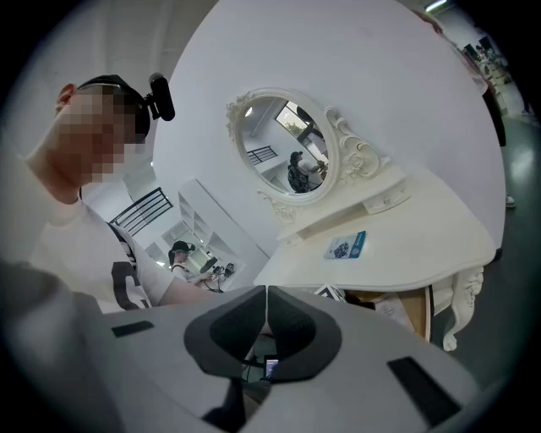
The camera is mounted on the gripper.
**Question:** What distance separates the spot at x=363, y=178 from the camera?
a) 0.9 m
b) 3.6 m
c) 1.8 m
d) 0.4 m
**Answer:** d) 0.4 m

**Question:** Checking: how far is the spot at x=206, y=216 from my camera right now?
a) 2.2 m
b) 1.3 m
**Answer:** b) 1.3 m

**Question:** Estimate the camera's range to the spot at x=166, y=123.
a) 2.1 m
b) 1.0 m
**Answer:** b) 1.0 m

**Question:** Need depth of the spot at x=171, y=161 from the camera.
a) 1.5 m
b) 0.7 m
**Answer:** a) 1.5 m

